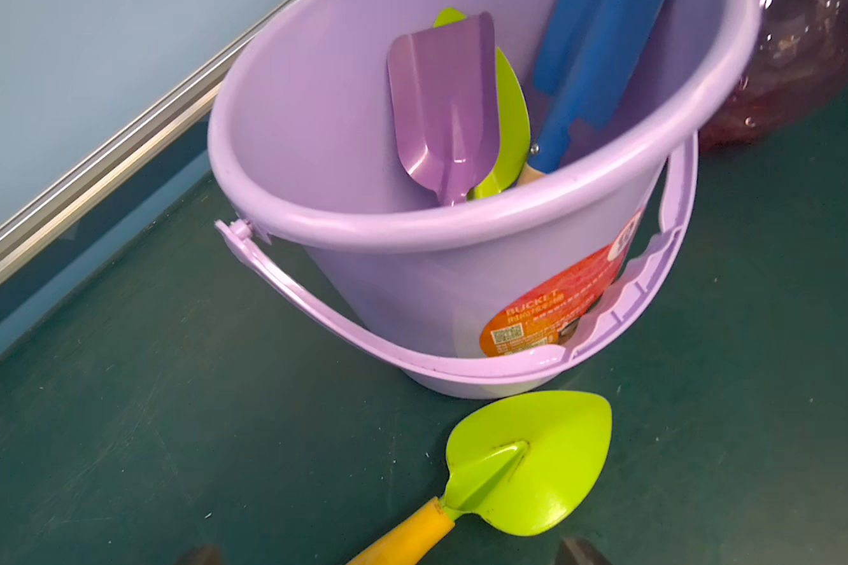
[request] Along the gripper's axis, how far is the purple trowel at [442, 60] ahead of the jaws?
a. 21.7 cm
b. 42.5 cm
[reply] a
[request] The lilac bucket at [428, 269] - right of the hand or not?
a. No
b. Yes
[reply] b
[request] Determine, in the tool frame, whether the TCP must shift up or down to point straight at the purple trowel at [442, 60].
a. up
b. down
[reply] a
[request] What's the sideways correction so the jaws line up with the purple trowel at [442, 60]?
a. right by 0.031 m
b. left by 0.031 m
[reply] a
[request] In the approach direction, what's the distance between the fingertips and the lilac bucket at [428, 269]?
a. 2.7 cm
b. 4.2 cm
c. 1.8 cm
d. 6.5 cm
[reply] d
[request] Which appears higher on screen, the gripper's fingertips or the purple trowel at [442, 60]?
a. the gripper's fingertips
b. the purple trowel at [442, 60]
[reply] b
